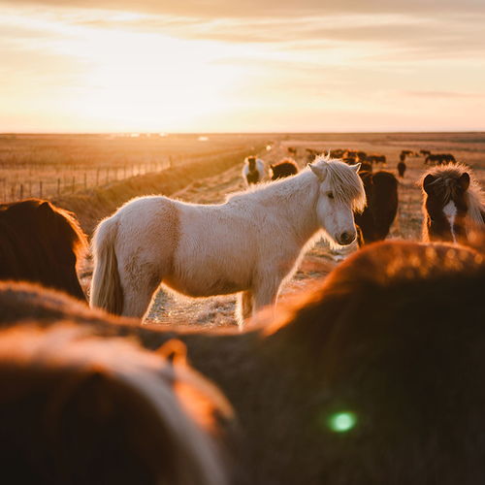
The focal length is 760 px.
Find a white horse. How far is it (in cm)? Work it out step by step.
Location: (222, 241)
Opposite edges: (92, 279), (364, 200)
Size in pixels = sqrt((364 - 92)^2 + (279 - 200)^2) = 283 px
Actual size ≈ 180.4 cm
Distance from the camera = focal length * actual size / size in pixels = 760 * 180.4 / 283 = 484.5 cm
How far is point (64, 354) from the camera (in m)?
2.226
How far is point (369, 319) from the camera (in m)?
2.598
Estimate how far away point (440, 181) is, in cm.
519.2
